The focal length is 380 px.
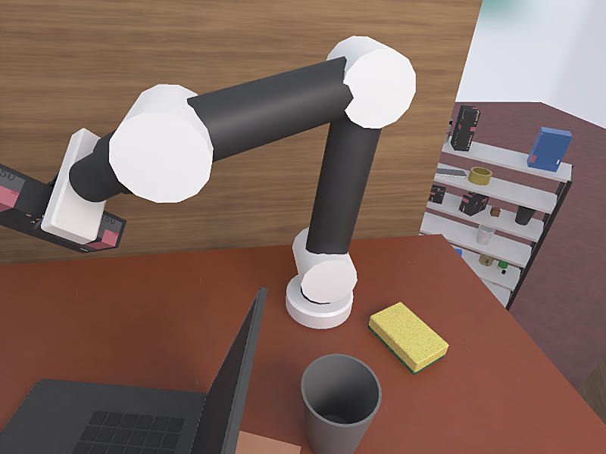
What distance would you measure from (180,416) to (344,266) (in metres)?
0.288

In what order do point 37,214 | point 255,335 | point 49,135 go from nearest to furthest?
point 255,335
point 37,214
point 49,135

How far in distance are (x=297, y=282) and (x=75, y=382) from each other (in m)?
0.344

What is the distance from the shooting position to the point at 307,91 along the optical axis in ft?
1.292

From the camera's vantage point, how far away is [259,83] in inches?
15.11

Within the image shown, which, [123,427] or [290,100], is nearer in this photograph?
[290,100]

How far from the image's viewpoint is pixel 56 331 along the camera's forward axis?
0.582m

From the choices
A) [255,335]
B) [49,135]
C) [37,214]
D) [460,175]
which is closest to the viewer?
[255,335]

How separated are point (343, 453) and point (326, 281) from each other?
223 millimetres

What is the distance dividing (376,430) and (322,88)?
41.8 centimetres

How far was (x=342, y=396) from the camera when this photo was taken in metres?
0.475

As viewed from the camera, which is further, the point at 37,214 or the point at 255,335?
the point at 37,214

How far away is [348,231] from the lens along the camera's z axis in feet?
1.790

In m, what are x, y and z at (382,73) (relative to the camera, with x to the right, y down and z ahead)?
(0.085, -0.165, 0.411)

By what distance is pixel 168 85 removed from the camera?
0.382 meters

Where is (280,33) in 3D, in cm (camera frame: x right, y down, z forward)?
(-3.9, -34.0, 67.1)

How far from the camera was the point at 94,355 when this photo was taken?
55.2cm

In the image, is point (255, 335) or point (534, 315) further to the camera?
point (534, 315)

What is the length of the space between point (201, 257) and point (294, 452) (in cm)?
40.8

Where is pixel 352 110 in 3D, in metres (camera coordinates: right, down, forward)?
(0.056, -0.130, 0.428)

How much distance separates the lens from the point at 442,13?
0.704 meters

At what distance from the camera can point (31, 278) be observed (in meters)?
0.674

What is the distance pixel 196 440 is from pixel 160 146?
315mm
